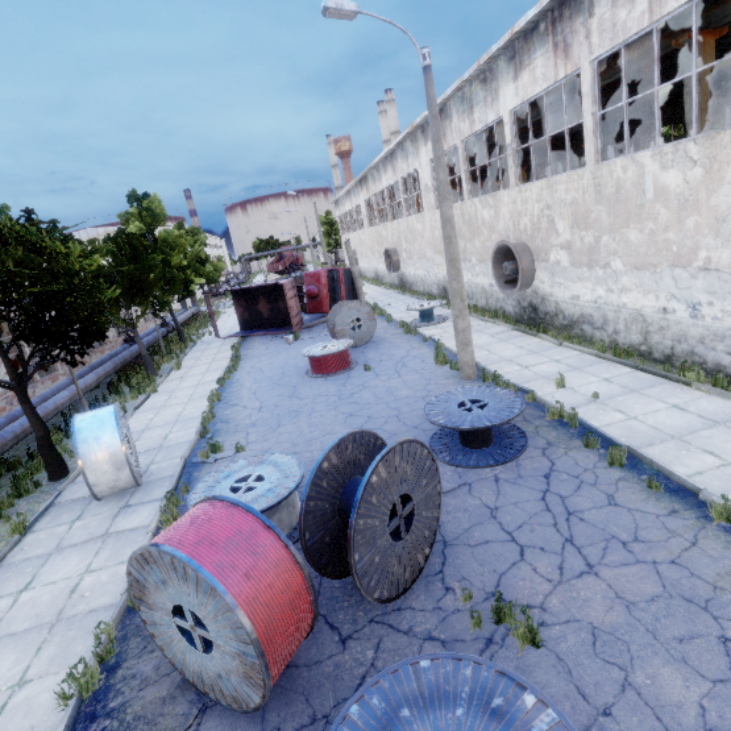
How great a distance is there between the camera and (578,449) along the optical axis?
834cm

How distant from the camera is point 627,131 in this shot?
418 inches

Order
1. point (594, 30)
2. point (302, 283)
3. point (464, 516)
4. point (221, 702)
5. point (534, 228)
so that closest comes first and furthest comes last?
point (221, 702), point (464, 516), point (594, 30), point (534, 228), point (302, 283)

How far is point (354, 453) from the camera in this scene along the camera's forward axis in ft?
20.4

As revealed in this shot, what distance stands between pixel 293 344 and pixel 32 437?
1142 centimetres

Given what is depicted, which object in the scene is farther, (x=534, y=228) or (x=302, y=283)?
(x=302, y=283)

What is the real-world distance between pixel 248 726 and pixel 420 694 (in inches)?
85.5

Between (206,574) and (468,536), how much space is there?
4094 mm

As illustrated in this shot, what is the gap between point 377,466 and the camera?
528 centimetres

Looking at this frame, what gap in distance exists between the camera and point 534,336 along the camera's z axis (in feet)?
51.5

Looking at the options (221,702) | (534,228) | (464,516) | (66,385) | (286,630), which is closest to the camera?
(286,630)

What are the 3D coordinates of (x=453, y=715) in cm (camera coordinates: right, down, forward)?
(71, 283, 360)

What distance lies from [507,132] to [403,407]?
437 inches

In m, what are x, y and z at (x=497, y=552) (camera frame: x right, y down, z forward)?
(1.90, 2.68, 6.30)

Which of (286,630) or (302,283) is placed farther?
(302,283)

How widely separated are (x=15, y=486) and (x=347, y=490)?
984 cm

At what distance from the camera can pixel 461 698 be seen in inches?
146

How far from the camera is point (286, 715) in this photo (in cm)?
470

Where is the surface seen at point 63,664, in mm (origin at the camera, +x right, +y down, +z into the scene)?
(-4063, 4001, 5816)

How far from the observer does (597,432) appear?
28.3ft

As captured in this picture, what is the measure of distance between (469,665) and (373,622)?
6.35 ft

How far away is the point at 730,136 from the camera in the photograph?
8251mm

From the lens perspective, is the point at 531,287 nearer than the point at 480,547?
No
